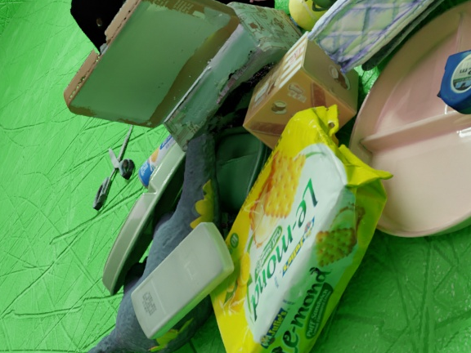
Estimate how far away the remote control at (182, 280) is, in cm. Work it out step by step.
Edge pixels: (137, 321), (224, 240)
Actual size across the line of sight ≈ 12.1 cm
Apparent size = √((224 - 137)² + (321 - 240)²) = 119 px
Focal length ≈ 750 px
Distance from the camera = focal length × actual size / apparent size = 750 × 12.1 / 119 = 76.3 cm
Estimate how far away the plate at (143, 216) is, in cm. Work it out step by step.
Edge pixels: (183, 150), (108, 291)
Actual size across the line of sight ≈ 20.6 cm
Apparent size = √((183 - 108)² + (291 - 150)²) = 160 px
Distance from the camera = focal length × actual size / apparent size = 750 × 20.6 / 160 = 96.6 cm
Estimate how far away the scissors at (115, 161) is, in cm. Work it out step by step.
Edge pixels: (133, 126), (95, 210)
Actual size across the line of sight ≈ 16.5 cm
Apparent size = √((133 - 95)² + (210 - 126)²) = 92 px
Distance from the camera = focal length × actual size / apparent size = 750 × 16.5 / 92 = 134.5 cm
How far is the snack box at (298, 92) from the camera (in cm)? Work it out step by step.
Edge pixels: (338, 65), (265, 144)
Actual size across the line of sight ≈ 11.5 cm
Apparent size = √((338 - 265)² + (144 - 65)²) = 108 px
Distance from the camera = focal length × actual size / apparent size = 750 × 11.5 / 108 = 79.9 cm
